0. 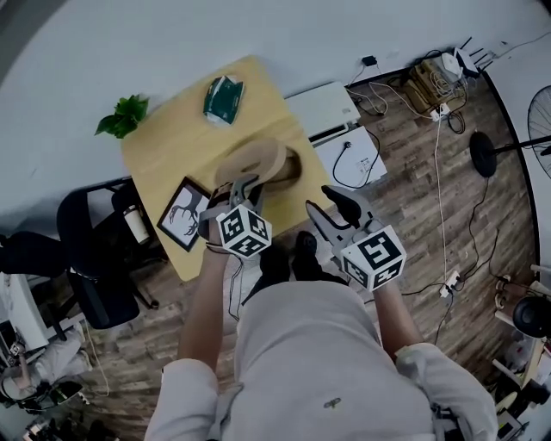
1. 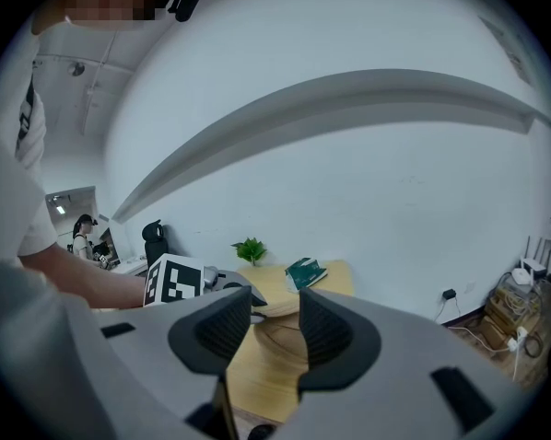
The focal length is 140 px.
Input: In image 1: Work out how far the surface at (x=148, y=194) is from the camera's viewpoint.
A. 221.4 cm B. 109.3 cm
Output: B
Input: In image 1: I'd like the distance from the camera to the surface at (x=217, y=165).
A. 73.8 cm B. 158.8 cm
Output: A
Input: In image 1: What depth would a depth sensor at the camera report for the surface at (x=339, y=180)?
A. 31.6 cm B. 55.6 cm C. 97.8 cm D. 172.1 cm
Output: B
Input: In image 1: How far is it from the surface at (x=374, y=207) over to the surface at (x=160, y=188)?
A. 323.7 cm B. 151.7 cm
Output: B
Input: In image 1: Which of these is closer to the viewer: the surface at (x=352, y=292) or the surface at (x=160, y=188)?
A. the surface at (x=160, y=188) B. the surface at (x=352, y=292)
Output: B
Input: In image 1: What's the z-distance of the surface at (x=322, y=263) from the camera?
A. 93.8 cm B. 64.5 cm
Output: B
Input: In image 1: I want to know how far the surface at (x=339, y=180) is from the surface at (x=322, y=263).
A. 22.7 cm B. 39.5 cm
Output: B
